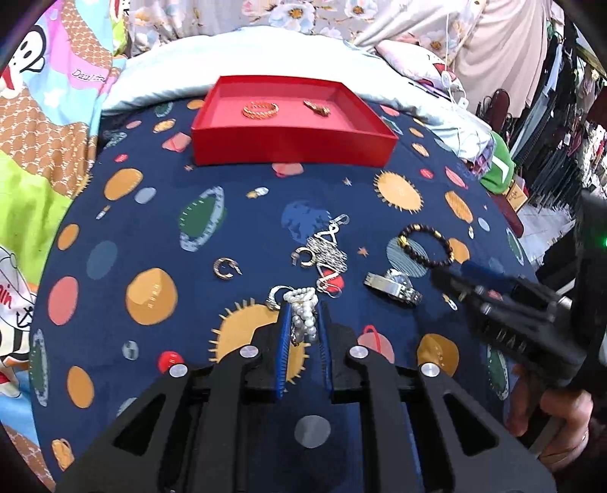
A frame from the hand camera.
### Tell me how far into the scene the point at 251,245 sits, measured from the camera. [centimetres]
19.3 centimetres

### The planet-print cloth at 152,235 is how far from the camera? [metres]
0.181 metres

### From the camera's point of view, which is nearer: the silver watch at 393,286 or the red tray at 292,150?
The silver watch

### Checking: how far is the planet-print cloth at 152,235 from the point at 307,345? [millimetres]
164 millimetres

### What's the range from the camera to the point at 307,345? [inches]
6.1 inches

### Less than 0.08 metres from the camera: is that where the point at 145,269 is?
No

